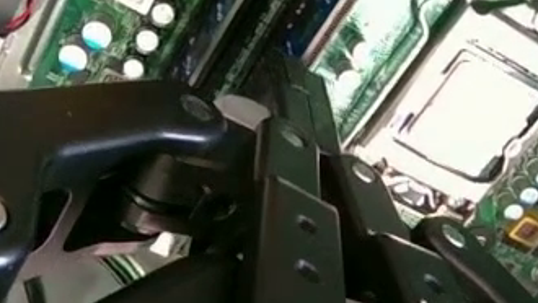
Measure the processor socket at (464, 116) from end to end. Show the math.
True size ≈ 5.5 cm
Opposite edges: (413, 180), (532, 31)
Apparent size = √((532 − 413)² + (180 − 31)²) = 191 px
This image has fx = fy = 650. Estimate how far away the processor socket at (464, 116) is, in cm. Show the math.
Depth = focal length × true size / apparent size = 650 × 5.5 / 191 = 18.7 cm
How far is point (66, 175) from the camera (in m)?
0.09
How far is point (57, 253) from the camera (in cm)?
10.3
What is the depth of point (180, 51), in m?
0.17
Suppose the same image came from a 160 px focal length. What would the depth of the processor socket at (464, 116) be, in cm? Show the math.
Depth = focal length × true size / apparent size = 160 × 5.5 / 191 = 4.6 cm
